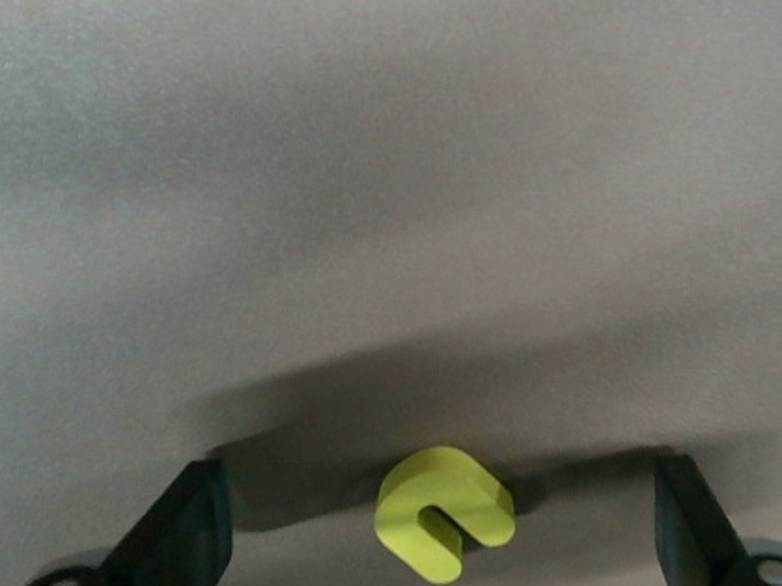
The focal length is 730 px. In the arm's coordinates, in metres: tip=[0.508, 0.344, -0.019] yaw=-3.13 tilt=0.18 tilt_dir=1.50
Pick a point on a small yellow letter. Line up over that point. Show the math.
Small yellow letter: pixel (443, 514)
Where the gripper would land: (443, 467)
Error right in the picture: about 0.001 m
Error up in the picture: about -0.001 m
Picture right, in the arm's axes = (cos(yaw), sin(yaw)) = (cos(-3.13), sin(-3.13)) = (-1.000, -0.012)
Picture up, in the arm's axes = (-sin(yaw), cos(yaw)) = (0.012, -1.000)
Move = error right * picture right + error up * picture up = 0.001 * (-1.000, -0.012) + (-0.001) * (0.012, -1.000) = (-0.001, 0.001) m
New position = tip + move = (0.508, 0.344) + (-0.001, 0.001) = (0.507, 0.345) m
Length of the move = sqrt((-0.001)^2 + 0.001^2) = 0.001 m
Lined up before the move (within 0.02 m)? 0.001 < 0.02, so yes
